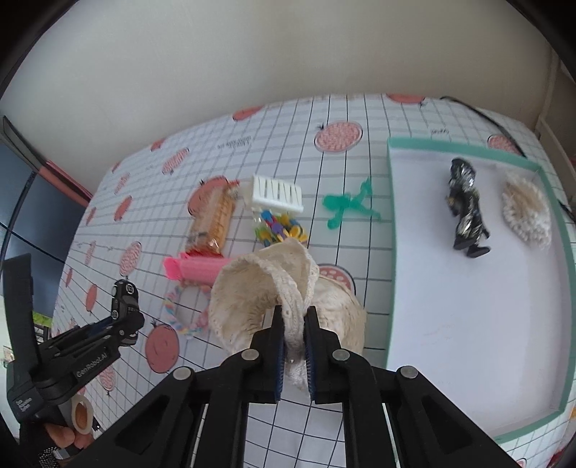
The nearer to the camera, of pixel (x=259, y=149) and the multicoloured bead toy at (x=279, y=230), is the multicoloured bead toy at (x=279, y=230).
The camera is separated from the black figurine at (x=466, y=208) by 5.6 in.
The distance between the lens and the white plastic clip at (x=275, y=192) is 7.7 in.
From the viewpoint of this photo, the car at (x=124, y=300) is 6.9 in away.
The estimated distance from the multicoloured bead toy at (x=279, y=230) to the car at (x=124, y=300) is 6.9 in.
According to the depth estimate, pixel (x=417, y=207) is 7.3 in from the camera.
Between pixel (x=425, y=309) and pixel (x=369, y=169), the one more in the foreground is pixel (x=425, y=309).
